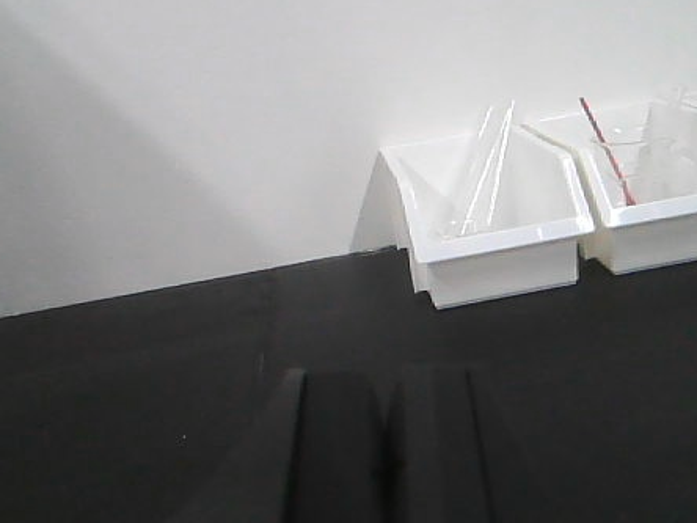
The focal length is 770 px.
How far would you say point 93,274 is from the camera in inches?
34.08

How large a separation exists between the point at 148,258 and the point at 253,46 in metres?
0.258

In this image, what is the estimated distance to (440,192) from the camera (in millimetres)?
849

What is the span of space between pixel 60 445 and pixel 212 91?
1.299 ft

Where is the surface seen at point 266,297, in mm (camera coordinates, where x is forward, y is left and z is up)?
(783, 82, -36)

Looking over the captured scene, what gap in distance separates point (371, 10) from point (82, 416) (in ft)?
1.576

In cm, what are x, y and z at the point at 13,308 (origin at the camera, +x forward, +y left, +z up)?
(87.0, 36.3, -5.0)

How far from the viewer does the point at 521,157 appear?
78.1 cm

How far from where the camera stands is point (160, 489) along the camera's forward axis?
1.634 ft

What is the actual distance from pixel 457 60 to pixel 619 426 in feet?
1.555

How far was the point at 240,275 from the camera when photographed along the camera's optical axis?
2.840 ft

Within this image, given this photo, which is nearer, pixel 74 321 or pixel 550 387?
pixel 550 387

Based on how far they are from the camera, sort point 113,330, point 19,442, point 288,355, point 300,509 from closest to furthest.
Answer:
point 300,509, point 19,442, point 288,355, point 113,330

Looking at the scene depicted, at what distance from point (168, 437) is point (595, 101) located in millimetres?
577

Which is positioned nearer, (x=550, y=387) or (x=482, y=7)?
(x=550, y=387)

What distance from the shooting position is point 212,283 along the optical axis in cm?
85.7

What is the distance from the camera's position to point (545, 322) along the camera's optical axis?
2.025 feet

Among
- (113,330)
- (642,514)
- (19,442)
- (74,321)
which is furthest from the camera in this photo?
(74,321)

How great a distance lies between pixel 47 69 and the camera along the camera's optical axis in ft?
2.620

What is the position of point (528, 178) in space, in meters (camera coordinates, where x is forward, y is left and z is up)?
(0.761, -0.179, 0.083)

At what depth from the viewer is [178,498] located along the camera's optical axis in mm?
485

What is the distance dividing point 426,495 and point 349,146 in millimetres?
772
